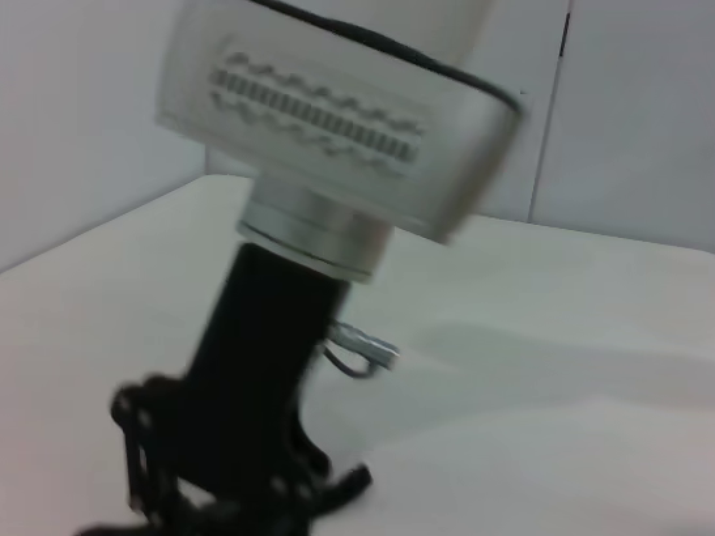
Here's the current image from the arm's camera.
Prompt: how far between the surface at (499, 493) and the surface at (75, 139)
Response: approx. 47.4 cm

Prompt: how far between the surface at (177, 175) and the surface at (165, 256)
Response: approx. 21.3 cm

Prompt: how far between the surface at (658, 141) and the surface at (451, 517)
Response: approx. 56.9 cm

Prompt: What is the depth value of the surface at (75, 139)?
Response: approx. 69.1 cm

Prompt: Find the distance between the surface at (177, 175) and the camera.
Response: approx. 88.6 cm

Prompt: how far away is the surface at (638, 241) from the camera in this shot
Response: approx. 88.6 cm

Prompt: Estimate the camera's range to the surface at (165, 256).
Response: approx. 69.6 cm

